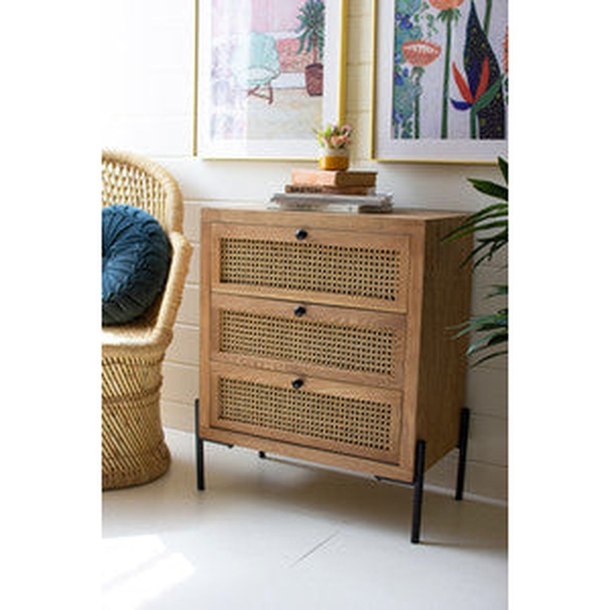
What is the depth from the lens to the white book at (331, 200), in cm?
218.6
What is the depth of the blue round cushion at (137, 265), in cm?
252.9
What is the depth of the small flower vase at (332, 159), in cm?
230.5
